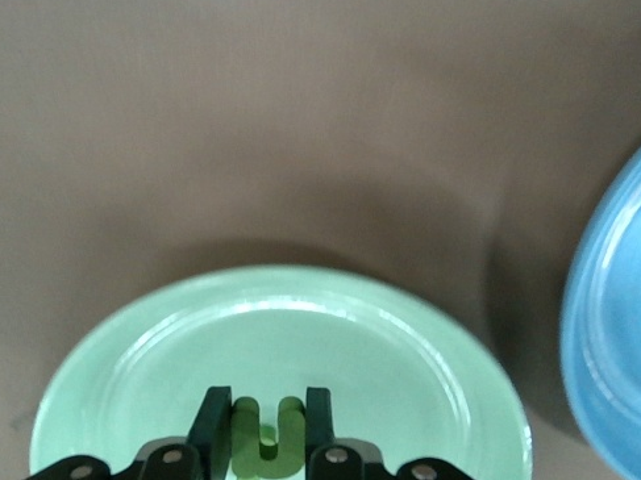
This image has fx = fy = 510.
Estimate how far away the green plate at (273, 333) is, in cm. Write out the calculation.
Physical size ≈ 16.3 cm
Edges: (65, 361), (516, 395)
Size in pixels = √((516 - 65)² + (395 - 361)²) = 452 px
Distance = focal length × physical size / size in pixels = 510 × 16.3 / 452 = 18.4 cm
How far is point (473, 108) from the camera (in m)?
0.18
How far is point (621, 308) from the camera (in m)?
0.20
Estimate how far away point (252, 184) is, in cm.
18.8
